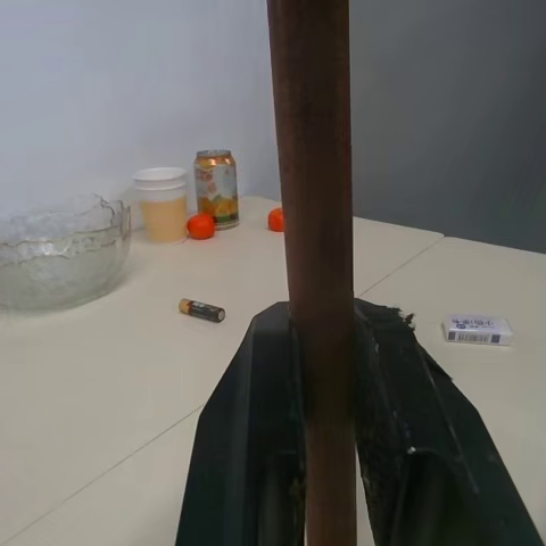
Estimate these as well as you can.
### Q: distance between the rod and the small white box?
They're about 346 millimeters apart.

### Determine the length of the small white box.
Around 54 millimeters, longest side.

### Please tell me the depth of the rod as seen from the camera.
It's roughly 75 millimeters from the lens.

